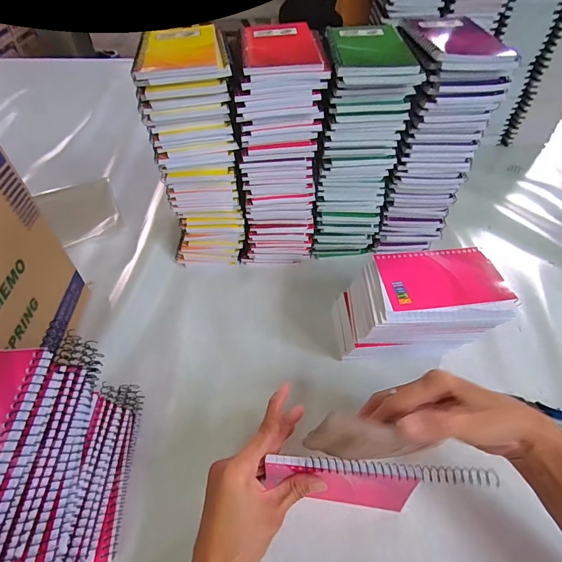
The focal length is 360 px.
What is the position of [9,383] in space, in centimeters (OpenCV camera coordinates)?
(-19.2, 7.3, 25.4)

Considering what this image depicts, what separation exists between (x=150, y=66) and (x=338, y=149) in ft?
0.716

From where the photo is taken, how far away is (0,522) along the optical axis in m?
0.218

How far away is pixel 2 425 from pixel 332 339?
0.344m

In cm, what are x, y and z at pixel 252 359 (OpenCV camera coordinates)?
(-3.6, 10.0, 45.7)

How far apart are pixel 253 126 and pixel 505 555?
0.482 meters

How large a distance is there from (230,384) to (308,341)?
11.3 cm

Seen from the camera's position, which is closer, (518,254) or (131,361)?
(131,361)

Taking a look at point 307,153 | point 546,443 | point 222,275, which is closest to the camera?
point 546,443

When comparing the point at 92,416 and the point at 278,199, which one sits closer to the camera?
the point at 92,416

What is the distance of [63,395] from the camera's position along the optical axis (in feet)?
0.928

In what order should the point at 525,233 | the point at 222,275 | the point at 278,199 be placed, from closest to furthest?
the point at 278,199 → the point at 222,275 → the point at 525,233

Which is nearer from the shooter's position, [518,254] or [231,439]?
[231,439]

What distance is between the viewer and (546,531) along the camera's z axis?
33.3cm

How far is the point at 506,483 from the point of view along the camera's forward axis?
35.4 cm

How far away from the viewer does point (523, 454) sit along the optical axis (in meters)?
0.286

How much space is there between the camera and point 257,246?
20.81 inches

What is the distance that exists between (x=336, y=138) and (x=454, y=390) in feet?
0.967

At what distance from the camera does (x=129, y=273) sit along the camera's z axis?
555 mm

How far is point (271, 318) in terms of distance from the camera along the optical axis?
1.632 feet

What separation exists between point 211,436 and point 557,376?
0.418 m

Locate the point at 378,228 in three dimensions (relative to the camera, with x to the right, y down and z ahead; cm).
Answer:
(14.5, -7.9, 53.4)

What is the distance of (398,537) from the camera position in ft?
1.094
